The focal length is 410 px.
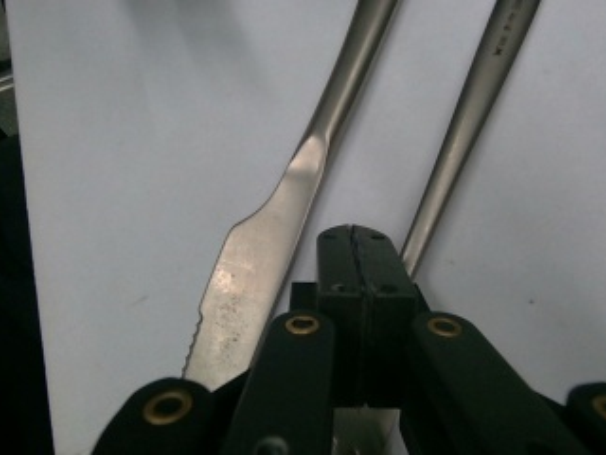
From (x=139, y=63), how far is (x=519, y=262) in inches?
5.66

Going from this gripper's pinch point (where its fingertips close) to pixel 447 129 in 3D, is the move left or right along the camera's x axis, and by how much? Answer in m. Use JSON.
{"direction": "right", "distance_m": 0.033}

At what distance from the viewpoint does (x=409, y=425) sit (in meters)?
0.073

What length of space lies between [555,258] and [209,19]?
142 mm

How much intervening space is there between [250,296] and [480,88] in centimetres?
9.3

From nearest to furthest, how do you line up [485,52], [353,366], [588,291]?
1. [353,366]
2. [588,291]
3. [485,52]

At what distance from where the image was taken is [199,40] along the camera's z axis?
151mm

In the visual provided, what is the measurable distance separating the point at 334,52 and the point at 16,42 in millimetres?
130

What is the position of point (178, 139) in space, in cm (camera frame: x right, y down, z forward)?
(-4.1, -2.9, 13.7)

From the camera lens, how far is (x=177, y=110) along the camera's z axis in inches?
5.58

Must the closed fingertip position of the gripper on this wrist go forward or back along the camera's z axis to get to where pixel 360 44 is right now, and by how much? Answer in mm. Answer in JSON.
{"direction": "forward", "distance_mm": 24}

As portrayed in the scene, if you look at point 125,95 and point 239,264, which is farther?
point 125,95

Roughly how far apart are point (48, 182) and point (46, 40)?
2.59 inches

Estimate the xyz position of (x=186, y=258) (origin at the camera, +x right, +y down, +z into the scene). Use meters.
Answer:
(-0.034, 0.009, 0.122)

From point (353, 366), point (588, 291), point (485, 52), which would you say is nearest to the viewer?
point (353, 366)

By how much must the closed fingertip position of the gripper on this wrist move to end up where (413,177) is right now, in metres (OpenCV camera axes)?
(0.022, -0.021, 0.008)

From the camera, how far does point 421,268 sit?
0.112 m

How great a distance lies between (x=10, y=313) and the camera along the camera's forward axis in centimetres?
18.9

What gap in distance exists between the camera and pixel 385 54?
13.7 cm

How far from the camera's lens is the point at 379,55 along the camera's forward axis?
0.137 metres

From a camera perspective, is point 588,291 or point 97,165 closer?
point 588,291

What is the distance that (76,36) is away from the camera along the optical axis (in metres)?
0.162

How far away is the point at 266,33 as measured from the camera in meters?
0.148

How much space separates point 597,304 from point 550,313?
0.47 inches

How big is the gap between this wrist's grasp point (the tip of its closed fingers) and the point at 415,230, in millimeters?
22

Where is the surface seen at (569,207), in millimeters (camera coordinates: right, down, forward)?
(73, -5, 111)

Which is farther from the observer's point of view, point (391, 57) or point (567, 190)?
point (391, 57)
